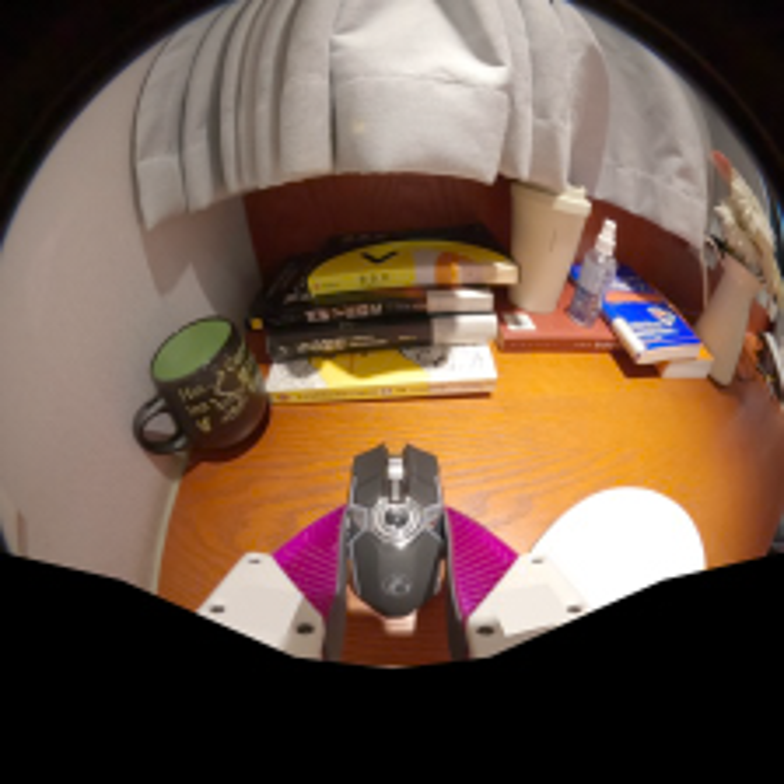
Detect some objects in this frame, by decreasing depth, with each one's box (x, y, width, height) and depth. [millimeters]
1. book: [497, 280, 123, 74], 315 mm
2. book: [266, 312, 231, 48], 276 mm
3. book: [245, 287, 249, 45], 274 mm
4. book: [266, 346, 231, 56], 274 mm
5. clear spray bottle: [567, 220, 49, 106], 270 mm
6. white cup with lid: [508, 182, 84, 130], 253 mm
7. black mug: [133, 315, 137, 140], 186 mm

